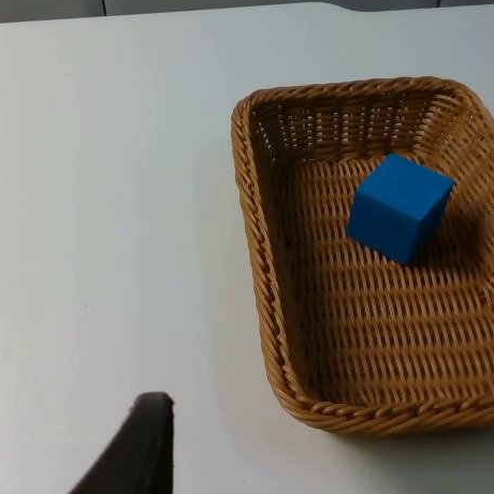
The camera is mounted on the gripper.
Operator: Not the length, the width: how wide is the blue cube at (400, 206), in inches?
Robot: 2.5 in
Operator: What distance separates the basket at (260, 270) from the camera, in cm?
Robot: 42.8 cm
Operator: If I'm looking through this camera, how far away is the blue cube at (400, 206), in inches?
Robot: 18.1 in
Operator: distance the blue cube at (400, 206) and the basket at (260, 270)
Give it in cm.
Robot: 11.3 cm
